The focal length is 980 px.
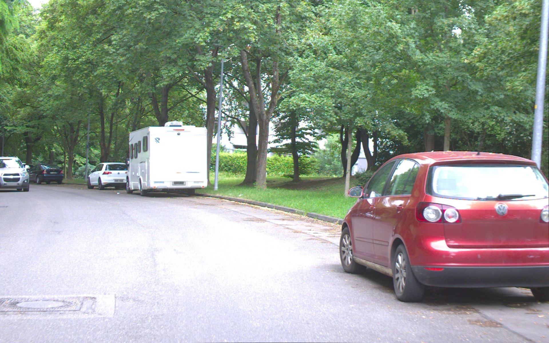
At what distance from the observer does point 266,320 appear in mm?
8820

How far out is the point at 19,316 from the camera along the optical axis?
8.78 metres

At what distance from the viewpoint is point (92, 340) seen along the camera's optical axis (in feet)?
25.5

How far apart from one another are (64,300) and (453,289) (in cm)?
382

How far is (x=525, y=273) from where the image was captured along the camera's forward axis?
31.3 ft

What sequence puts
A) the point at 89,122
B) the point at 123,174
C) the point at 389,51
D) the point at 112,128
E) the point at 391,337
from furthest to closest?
the point at 89,122, the point at 112,128, the point at 123,174, the point at 389,51, the point at 391,337

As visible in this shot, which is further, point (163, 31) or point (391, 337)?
point (163, 31)

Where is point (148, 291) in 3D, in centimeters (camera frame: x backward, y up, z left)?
(-1050, -131, 133)

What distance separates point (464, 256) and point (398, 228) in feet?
3.47

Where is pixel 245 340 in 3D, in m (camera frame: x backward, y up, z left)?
(-7.89, -1.38, 0.22)

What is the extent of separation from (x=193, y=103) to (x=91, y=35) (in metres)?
16.6

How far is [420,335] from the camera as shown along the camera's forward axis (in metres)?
8.26

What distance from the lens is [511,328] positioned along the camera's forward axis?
8694 mm

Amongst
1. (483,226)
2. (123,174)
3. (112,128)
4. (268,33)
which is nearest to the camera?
(483,226)

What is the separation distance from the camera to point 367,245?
38.8 feet

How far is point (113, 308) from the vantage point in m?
9.27

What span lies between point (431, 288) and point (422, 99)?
12771 millimetres

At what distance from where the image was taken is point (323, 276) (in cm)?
1227

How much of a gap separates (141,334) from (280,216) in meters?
17.0

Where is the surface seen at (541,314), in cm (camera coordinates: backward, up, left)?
(-947, -140, -260)

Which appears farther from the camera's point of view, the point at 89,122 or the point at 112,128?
the point at 89,122

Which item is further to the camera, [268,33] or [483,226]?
[268,33]

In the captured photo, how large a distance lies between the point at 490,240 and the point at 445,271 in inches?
20.8
